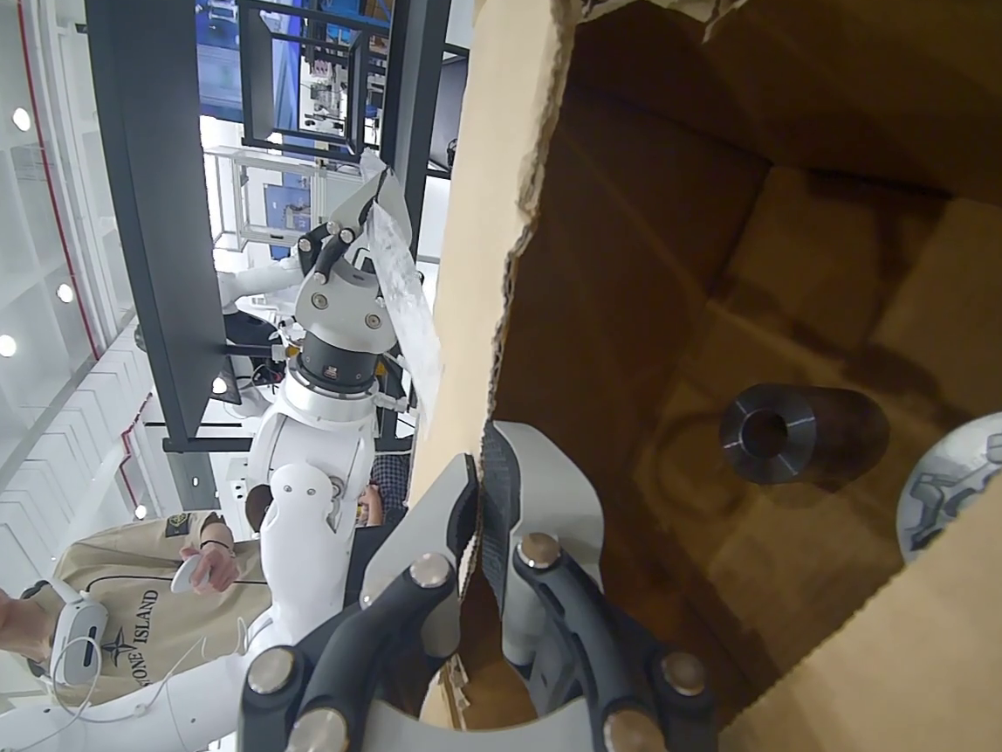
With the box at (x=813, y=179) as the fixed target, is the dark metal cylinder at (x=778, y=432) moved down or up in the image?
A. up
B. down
A.
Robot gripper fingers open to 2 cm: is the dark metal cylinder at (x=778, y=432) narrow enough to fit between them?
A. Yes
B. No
B.
